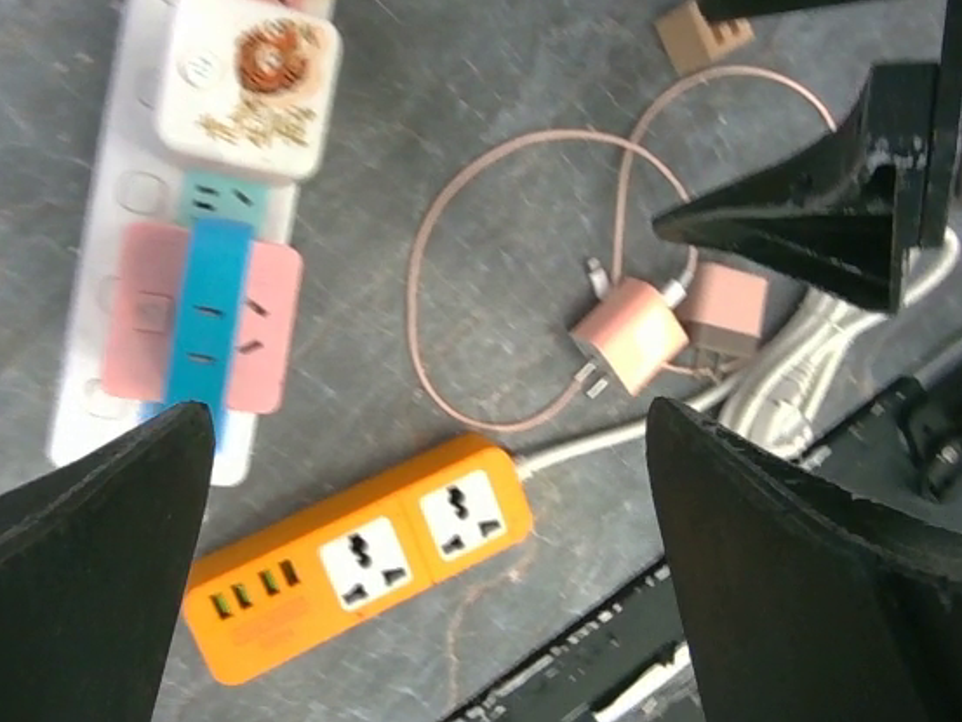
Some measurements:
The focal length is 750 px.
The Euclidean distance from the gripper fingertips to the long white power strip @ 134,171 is 20.4cm.
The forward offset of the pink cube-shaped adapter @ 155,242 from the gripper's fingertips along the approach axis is 9.6cm.
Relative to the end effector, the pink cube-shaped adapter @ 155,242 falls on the left.
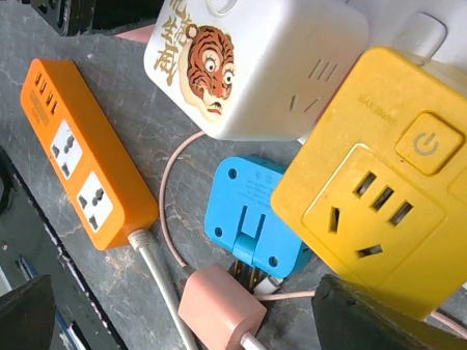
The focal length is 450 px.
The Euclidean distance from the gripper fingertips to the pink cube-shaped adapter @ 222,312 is 10.4cm.
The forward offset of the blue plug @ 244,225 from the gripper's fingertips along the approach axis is 8.0cm.
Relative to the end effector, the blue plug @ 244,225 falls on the right.
